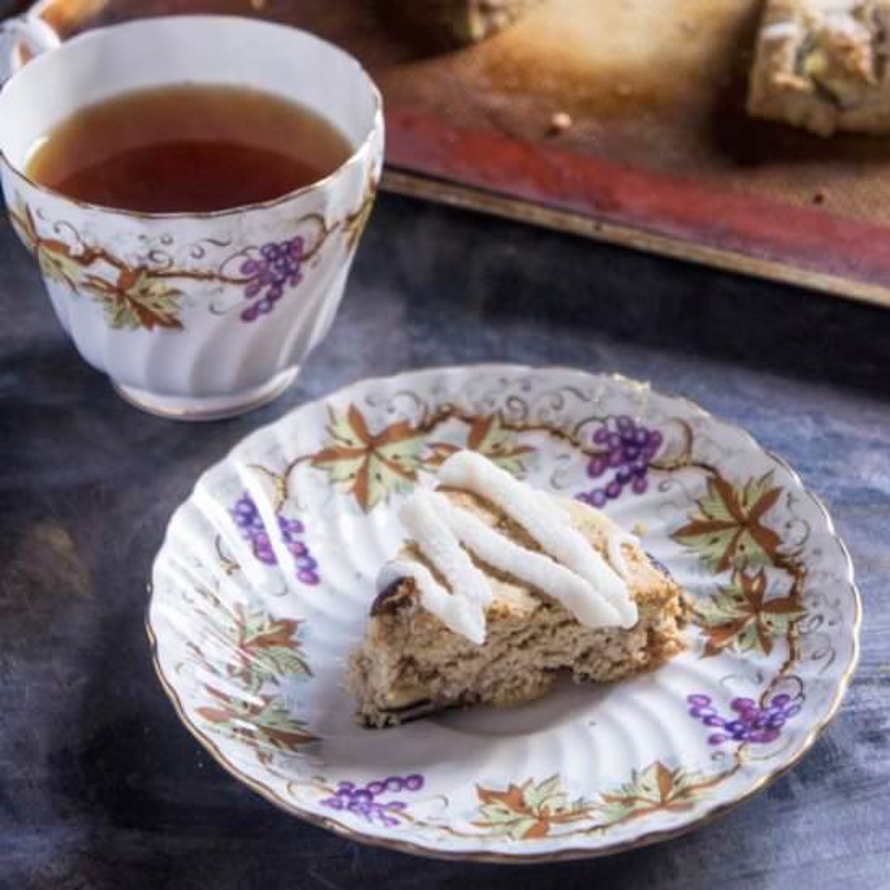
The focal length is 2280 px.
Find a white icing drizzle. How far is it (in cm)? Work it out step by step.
Position in the image: (539, 525)
Endpoints: (452, 455), (636, 609)
Span in the image = √((636 − 452)² + (609 − 455)²) = 240 px
Real span ≈ 5.1 cm
Depth = focal length × real span ÷ span in the image = 2280 × 5.1 ÷ 240 = 48.5 cm
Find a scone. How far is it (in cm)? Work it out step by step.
Position in the image: (507, 601)
Endpoints: (368, 627), (662, 572)
Span in the image = √((662 − 368)² + (627 − 572)²) = 299 px
Real span ≈ 6.3 cm
Depth = focal length × real span ÷ span in the image = 2280 × 6.3 ÷ 299 = 48.0 cm
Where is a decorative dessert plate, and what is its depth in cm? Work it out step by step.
Position in the image: (567, 745)
Endpoints: (149, 609), (858, 628)
Span in the image = √((858 − 149)² + (628 − 609)²) = 709 px
Real span ≈ 15.3 cm
Depth = focal length × real span ÷ span in the image = 2280 × 15.3 ÷ 709 = 49.2 cm
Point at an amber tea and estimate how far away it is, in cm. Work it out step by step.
Position in the image: (188, 149)
Endpoints: (29, 159), (347, 143)
Span in the image = √((347 − 29)² + (159 − 143)²) = 318 px
Real span ≈ 7.8 cm
Depth = focal length × real span ÷ span in the image = 2280 × 7.8 ÷ 318 = 55.9 cm
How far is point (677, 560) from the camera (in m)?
0.51
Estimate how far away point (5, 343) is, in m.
0.60
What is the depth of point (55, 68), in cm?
55.8
